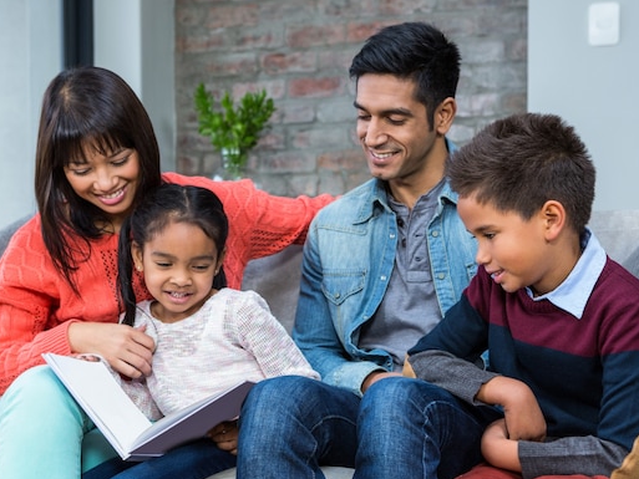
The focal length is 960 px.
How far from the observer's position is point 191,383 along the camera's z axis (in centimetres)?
161

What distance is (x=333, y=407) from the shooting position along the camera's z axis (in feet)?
4.71

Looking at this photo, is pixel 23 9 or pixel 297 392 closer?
pixel 297 392

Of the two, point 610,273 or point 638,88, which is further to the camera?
point 638,88

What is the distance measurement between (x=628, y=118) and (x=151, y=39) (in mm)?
1707

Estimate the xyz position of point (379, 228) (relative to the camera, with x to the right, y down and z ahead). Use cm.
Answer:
(11, -2, 184)

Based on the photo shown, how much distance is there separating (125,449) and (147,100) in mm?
2312

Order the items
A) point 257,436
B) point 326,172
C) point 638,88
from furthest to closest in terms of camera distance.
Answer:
point 326,172
point 638,88
point 257,436

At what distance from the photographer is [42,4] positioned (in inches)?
131

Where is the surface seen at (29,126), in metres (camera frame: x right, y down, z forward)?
(-0.96, -0.37, 3.18)

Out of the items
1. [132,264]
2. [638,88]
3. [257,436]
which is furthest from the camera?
[638,88]

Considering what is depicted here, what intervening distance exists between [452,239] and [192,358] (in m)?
0.53

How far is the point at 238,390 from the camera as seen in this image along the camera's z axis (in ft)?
4.56

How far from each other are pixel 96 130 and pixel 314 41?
194 centimetres

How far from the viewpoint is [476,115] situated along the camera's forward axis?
3.39m

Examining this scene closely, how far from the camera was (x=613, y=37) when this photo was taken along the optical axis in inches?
118

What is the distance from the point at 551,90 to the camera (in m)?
3.07

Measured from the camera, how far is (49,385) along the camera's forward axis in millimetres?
1499

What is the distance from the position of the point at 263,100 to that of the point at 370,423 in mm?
2281

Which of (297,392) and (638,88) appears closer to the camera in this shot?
(297,392)

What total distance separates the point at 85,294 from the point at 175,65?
82.0 inches

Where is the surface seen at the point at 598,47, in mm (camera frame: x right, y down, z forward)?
(873, -600, 3022)

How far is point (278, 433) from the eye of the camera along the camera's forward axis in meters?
1.32
